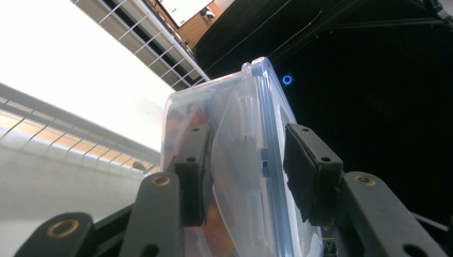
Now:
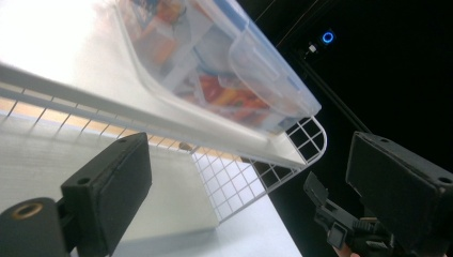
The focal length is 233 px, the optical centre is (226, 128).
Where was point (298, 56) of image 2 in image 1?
hidden
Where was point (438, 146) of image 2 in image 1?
hidden
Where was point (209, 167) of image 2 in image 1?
hidden
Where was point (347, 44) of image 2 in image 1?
[303, 88]
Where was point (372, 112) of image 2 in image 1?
hidden
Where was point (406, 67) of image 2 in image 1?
[348, 115]
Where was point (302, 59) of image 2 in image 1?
hidden
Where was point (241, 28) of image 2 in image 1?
moved
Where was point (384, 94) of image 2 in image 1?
[330, 136]
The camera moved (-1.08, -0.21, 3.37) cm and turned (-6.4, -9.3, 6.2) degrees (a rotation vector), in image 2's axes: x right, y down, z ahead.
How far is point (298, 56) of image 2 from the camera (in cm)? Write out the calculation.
Match in image 1: hidden, so can't triangulate
Estimated depth: about 140.6 cm
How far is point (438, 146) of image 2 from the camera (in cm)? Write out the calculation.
Match in image 1: hidden, so can't triangulate
Estimated depth: about 98.9 cm
